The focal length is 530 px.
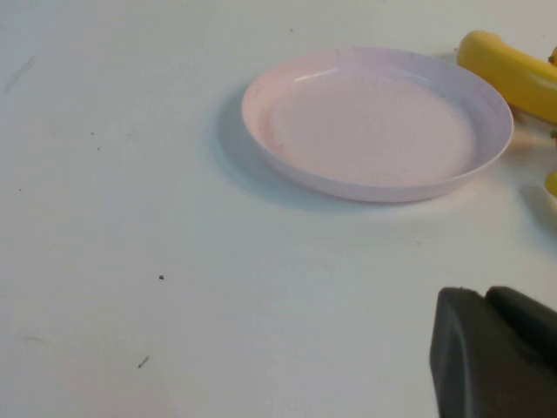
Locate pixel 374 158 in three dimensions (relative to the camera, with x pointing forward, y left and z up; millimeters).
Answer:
(357, -67, 42)

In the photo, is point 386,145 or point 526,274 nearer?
point 526,274

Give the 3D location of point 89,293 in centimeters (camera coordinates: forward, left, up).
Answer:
(27.4, 9.6, -3.7)

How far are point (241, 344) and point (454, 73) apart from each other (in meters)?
0.28

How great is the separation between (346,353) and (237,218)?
0.11 m

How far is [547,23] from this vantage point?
54.9cm

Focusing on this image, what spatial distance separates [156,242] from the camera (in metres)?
0.30

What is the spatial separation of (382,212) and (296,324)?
98mm

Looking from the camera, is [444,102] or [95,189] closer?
[95,189]

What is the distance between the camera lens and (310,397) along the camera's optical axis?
23.2 cm

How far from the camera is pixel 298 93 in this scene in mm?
412

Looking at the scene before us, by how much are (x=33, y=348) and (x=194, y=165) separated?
15.5 centimetres

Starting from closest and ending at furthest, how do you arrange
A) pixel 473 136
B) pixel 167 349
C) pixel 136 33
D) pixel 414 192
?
pixel 167 349 → pixel 414 192 → pixel 473 136 → pixel 136 33

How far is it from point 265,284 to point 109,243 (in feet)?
0.31

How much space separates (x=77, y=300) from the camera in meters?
0.27

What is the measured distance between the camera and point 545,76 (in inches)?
14.68

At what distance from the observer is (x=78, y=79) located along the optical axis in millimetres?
438

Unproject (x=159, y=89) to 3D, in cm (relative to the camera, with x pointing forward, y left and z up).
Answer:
(42.9, 9.4, 10.7)

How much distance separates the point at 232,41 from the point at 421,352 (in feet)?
1.18

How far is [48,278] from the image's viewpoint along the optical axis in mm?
282

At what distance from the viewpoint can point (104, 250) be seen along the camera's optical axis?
29.7 centimetres

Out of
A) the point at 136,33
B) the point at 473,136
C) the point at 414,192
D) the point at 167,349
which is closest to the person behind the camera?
the point at 167,349
